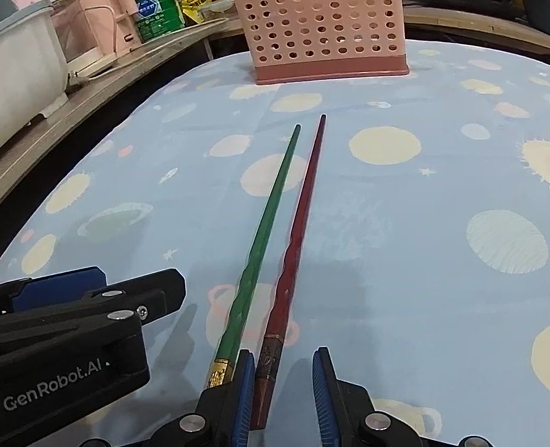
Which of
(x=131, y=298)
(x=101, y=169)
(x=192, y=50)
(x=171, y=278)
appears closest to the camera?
(x=131, y=298)

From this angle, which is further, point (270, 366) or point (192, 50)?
point (192, 50)

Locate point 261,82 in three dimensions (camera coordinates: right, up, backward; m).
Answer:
(-0.017, 0.178, -0.385)

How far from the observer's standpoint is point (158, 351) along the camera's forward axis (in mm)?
144

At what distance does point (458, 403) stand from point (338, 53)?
356mm

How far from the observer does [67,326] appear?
2.48 inches

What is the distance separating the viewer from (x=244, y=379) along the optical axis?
0.09 metres

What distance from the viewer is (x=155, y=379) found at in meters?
0.13

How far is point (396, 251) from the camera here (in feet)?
0.51

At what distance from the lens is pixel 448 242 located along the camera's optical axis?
152 mm

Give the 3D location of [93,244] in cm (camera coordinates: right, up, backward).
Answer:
(-13.8, -1.1, -22.4)

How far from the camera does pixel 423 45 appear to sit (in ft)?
1.42

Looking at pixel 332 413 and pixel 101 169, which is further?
pixel 101 169

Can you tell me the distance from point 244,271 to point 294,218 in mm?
44

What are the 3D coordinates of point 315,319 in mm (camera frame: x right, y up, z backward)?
(18, -41, -138)

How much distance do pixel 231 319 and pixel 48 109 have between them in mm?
484

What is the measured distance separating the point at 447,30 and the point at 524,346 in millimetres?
671

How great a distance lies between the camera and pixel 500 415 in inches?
3.38

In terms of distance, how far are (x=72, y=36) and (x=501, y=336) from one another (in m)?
0.91

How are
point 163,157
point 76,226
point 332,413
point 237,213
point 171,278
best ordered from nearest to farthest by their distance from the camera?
1. point 332,413
2. point 171,278
3. point 237,213
4. point 76,226
5. point 163,157

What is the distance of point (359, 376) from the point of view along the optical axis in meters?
0.12

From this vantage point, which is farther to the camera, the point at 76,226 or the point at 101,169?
the point at 101,169

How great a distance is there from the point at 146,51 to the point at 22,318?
65.5 cm
